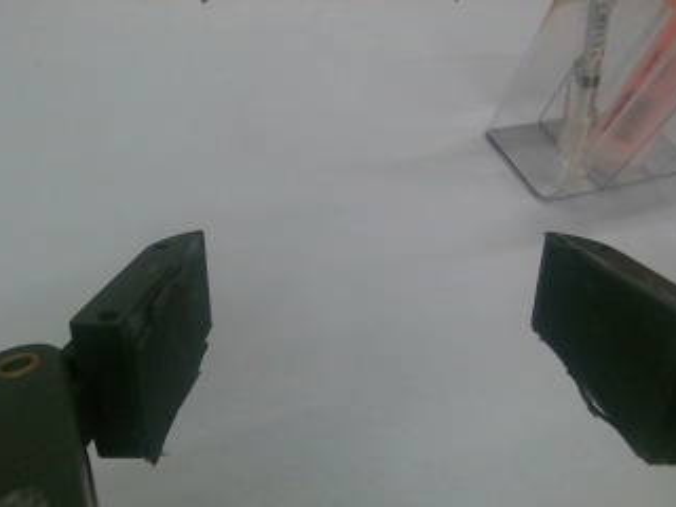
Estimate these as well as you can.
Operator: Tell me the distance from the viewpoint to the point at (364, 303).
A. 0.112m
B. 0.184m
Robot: B
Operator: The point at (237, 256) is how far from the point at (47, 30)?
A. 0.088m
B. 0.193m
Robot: B
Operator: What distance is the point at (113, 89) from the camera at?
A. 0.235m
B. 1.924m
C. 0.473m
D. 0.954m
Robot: A
